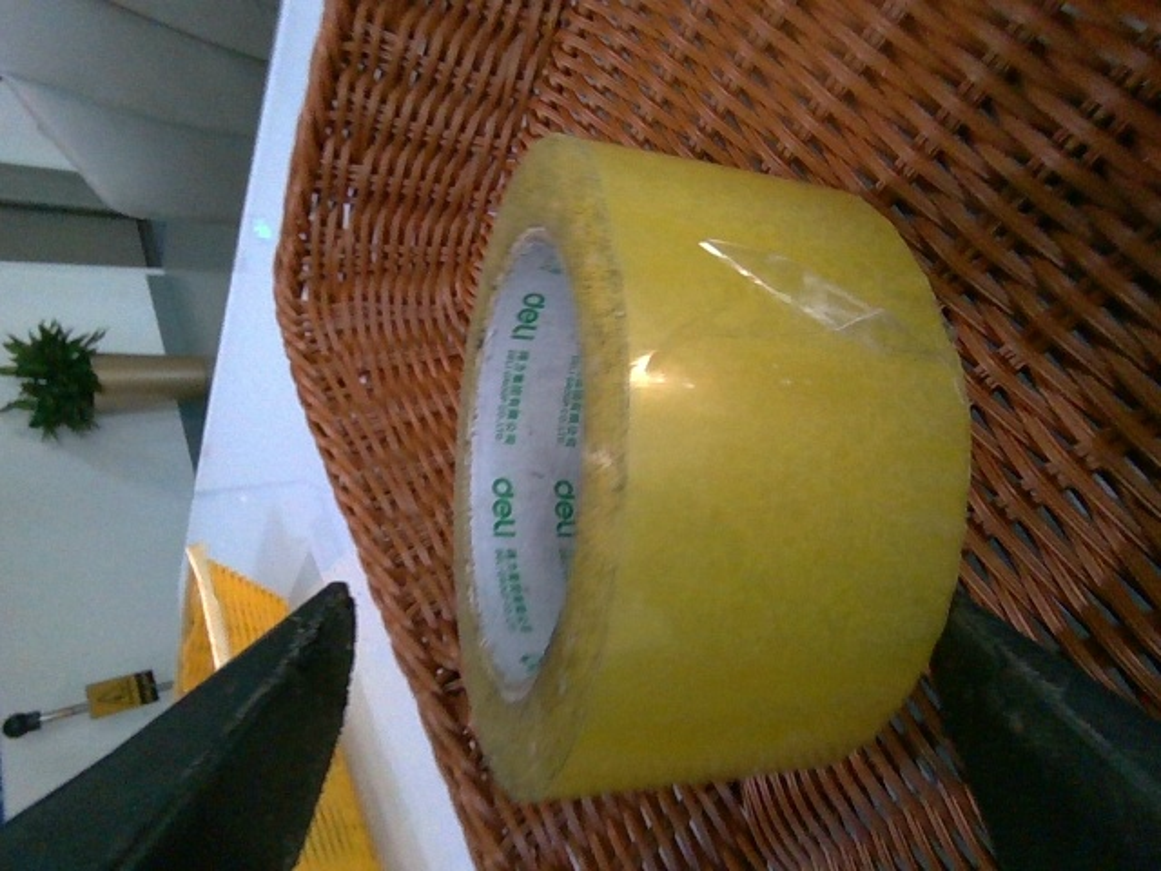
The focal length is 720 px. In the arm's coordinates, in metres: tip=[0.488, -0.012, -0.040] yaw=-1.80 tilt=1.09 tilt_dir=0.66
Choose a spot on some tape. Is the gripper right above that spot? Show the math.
Tape: pixel (726, 492)
Where the gripper would land: (637, 605)
Error right in the image ≈ 0.021 m
Error up in the image ≈ 0.016 m
Image right, in the arm's axes = (cos(yaw), sin(yaw)) = (cos(-1.80), sin(-1.80)) = (-0.227, -0.974)
Image up, in the arm's axes = (-sin(yaw), cos(yaw)) = (0.974, -0.227)
Move = error right × image right + error up × image up = 0.021 × (-0.227, -0.974) + 0.016 × (0.974, -0.227) = (0.011, -0.024) m
Goal = tip + move = (0.488, -0.012) + (0.011, -0.024) = (0.499, -0.036) m
Length of the move = √(0.011² + (-0.024)²) = 0.026 m
Lined up (within 0.02 m)? 0.026 ≥ 0.02, so no
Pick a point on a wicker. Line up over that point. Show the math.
Wicker: pixel (907, 109)
Where the gripper would land: (637, 605)
Error right in the image ≈ 0.007 m
Error up in the image ≈ 0.087 m
Image right, in the arm's axes = (cos(yaw), sin(yaw)) = (cos(-1.80), sin(-1.80)) = (-0.227, -0.974)
Image up, in the arm's axes = (-sin(yaw), cos(yaw)) = (0.974, -0.227)
Move = error right × image right + error up × image up = 0.007 × (-0.227, -0.974) + 0.087 × (0.974, -0.227) = (0.083, -0.027) m
Goal = tip + move = (0.488, -0.012) + (0.083, -0.027) = (0.571, -0.039) m
Length of the move = √(0.083² + (-0.027)²) = 0.087 m
Already lined up (within 0.02 m)? 0.087 ≥ 0.02, so no
